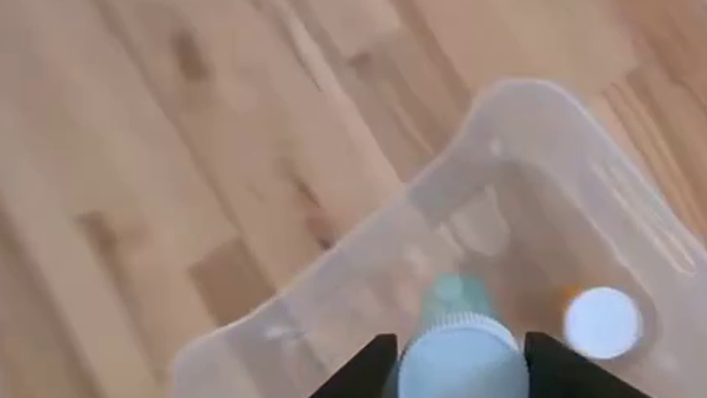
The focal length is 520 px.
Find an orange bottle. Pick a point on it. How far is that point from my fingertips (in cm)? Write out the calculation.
Where the fingertips would meet: pixel (469, 354), depth ≈ 10.9 cm
Orange bottle: pixel (599, 318), depth ≈ 18.9 cm
Forward = object depth - fingertip depth = 18.9 - 10.9 = 8.0 cm
Right of the fingertips ≈ 5.5 cm
Down from the fingertips ≈ 0.1 cm
Total distance = √(forward² + right² + down²) = √(8.0² + 5.5² + 0.1²) = 9.7 cm
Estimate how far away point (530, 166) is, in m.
0.258
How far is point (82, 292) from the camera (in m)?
0.314
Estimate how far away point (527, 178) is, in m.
0.258
